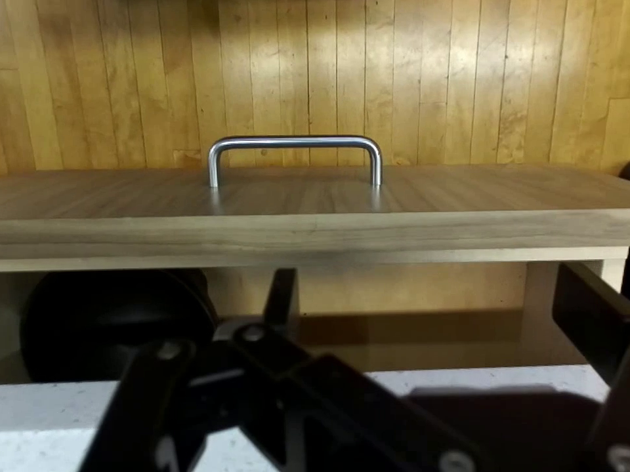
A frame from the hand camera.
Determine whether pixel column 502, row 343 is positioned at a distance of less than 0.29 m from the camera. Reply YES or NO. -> NO
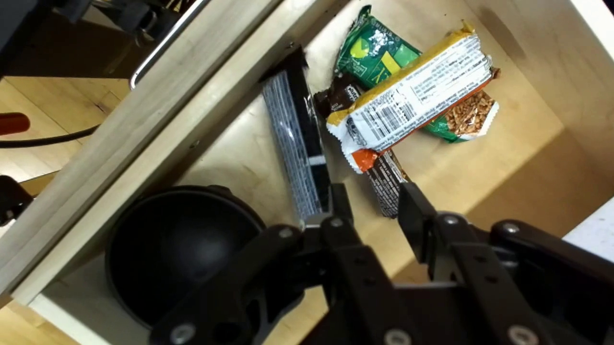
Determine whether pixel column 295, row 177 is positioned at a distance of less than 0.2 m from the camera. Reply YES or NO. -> NO
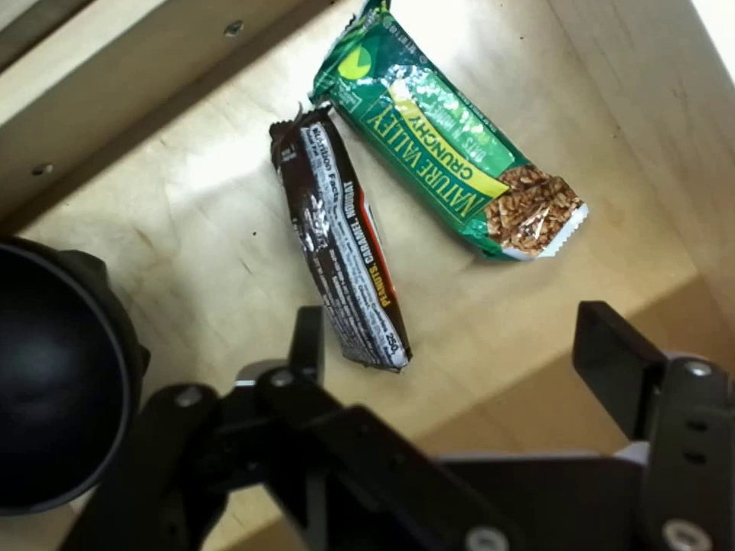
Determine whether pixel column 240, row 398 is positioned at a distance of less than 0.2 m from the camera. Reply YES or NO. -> YES
